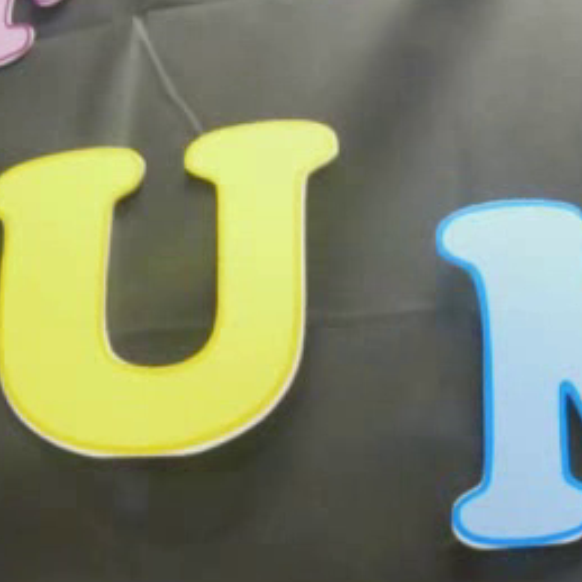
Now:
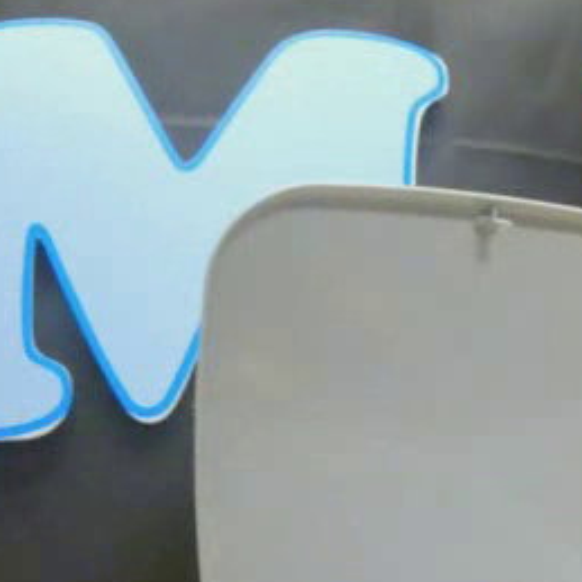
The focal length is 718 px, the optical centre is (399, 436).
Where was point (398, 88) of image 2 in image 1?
out of view
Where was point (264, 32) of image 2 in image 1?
out of view
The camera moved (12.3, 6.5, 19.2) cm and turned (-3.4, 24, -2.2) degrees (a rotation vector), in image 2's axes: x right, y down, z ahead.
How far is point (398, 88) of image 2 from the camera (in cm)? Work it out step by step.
Match in image 1: out of view, so can't triangulate
Depth by eye ≈ 48.3 cm
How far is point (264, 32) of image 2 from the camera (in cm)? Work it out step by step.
Match in image 1: out of view, so can't triangulate
Depth by eye ≈ 44.6 cm
